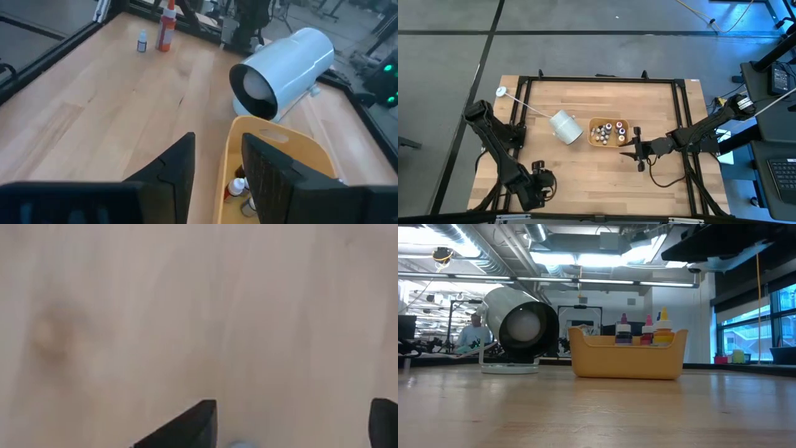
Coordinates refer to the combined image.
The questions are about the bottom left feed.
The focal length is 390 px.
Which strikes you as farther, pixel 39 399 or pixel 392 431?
pixel 39 399

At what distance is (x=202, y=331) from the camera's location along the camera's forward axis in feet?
0.733

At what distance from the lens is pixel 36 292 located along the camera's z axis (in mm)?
226

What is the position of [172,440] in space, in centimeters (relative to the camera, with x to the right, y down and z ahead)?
(-0.5, 2.1, 8.0)

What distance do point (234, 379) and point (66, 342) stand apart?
94 millimetres

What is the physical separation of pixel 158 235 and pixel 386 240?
0.140 m

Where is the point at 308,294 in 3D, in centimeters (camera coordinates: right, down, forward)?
(6.5, -2.5, 22.7)

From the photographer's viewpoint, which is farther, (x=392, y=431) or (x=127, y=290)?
(x=127, y=290)

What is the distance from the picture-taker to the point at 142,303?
225mm

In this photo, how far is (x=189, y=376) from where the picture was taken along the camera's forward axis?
0.220m

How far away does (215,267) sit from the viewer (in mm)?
228

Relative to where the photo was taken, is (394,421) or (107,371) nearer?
(394,421)

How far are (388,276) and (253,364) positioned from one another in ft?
0.333

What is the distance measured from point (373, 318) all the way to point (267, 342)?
67 mm

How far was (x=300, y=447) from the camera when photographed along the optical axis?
0.215 meters

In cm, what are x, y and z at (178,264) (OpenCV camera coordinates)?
(-1.1, -4.1, 22.8)

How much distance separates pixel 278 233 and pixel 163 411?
12.3 centimetres

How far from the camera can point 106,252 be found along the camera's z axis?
0.229 m

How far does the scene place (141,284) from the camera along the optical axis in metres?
0.227

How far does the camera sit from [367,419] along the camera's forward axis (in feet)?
0.300
